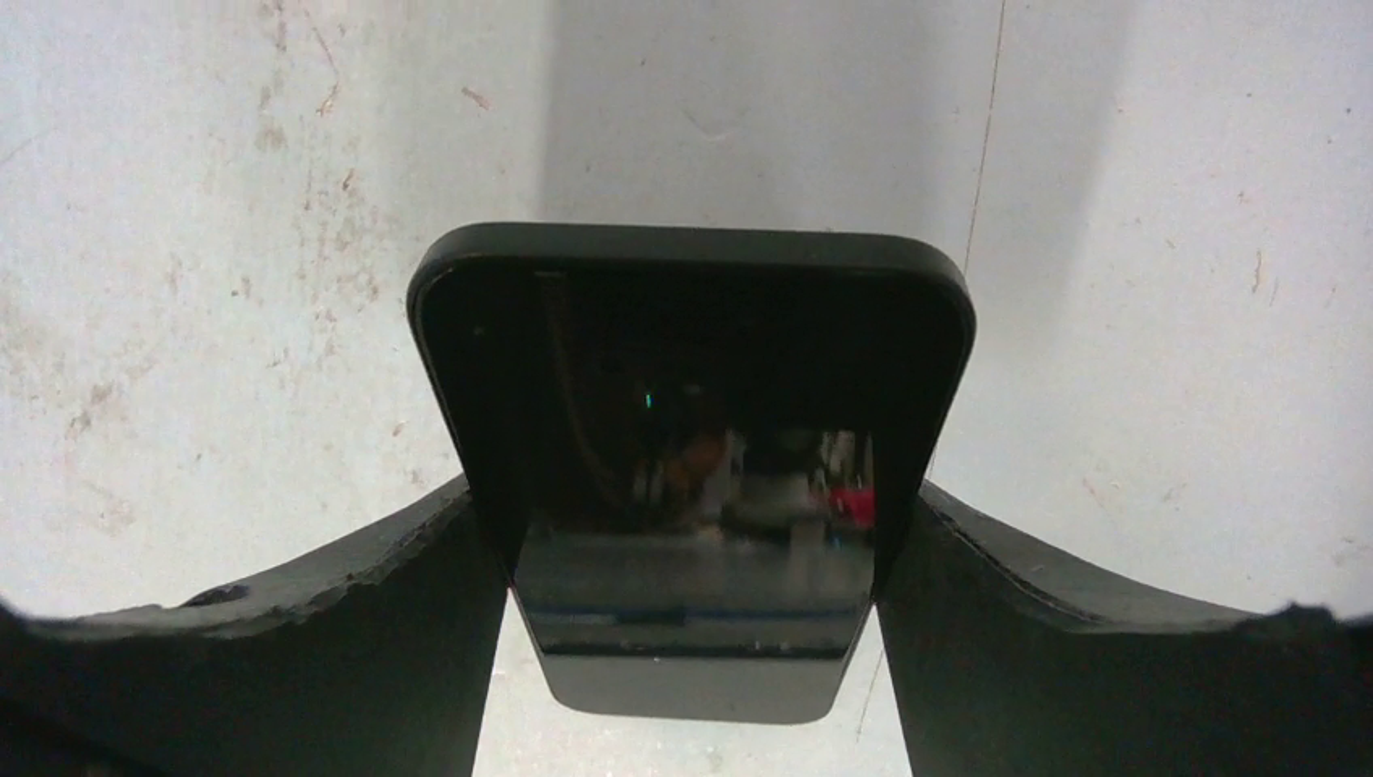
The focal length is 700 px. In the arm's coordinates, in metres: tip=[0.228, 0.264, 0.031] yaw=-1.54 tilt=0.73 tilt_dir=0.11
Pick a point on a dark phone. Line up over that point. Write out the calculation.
Dark phone: at (693, 379)
Going straight down, the gripper lands at: (688, 473)
Error right in the image ≈ 0.007 m
Error up in the image ≈ 0.028 m
Image right, in the arm's axes = (cos(yaw), sin(yaw)) = (cos(-1.54), sin(-1.54)) = (0.031, -1.000)
Image up, in the arm's axes = (-sin(yaw), cos(yaw)) = (1.000, 0.031)
Move = error right × image right + error up × image up = 0.007 × (0.031, -1.000) + 0.028 × (1.000, 0.031) = (0.028, -0.006) m
Goal = tip + move = (0.228, 0.264) + (0.028, -0.006) = (0.256, 0.258) m
Length of the move = √(0.028² + (-0.006)²) = 0.029 m
Lined up before the move (within 0.02 m)? 0.029 ≥ 0.02, so no
